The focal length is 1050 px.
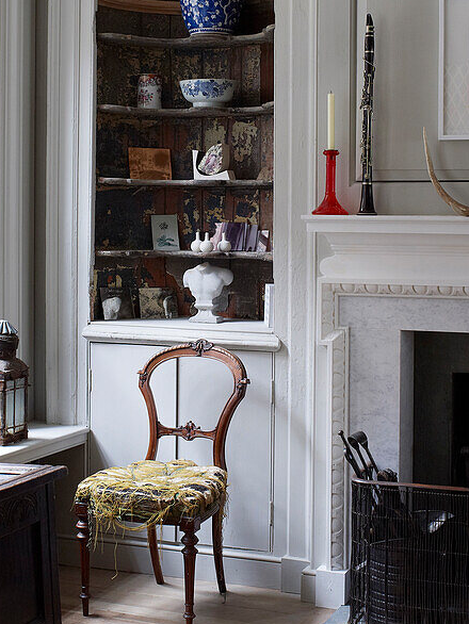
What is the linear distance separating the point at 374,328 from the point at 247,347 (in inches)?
22.0

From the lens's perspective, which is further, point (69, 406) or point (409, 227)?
point (69, 406)

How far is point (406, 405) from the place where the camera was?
4.09 meters

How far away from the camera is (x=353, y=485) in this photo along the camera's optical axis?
3.78m

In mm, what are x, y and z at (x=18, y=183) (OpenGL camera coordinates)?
(-923, 549, -4442)

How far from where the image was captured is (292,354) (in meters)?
4.21

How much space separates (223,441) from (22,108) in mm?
1654

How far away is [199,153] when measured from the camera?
4.77m

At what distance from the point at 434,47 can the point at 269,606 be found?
2212 mm

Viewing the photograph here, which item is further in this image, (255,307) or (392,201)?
(255,307)

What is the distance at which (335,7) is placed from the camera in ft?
13.0

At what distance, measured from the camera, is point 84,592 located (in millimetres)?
4002

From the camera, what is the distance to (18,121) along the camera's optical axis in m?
4.42

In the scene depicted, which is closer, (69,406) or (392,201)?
(392,201)

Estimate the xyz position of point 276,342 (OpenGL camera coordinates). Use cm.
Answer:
(17, -12, -422)

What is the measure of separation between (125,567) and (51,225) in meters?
1.49

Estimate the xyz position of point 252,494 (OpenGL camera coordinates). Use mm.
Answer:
(71, -735, -4309)

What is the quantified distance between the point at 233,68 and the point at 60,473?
2.18m

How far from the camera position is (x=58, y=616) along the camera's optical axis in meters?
3.41

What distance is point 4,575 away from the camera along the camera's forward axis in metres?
3.19

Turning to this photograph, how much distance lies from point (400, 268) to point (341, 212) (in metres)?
0.30
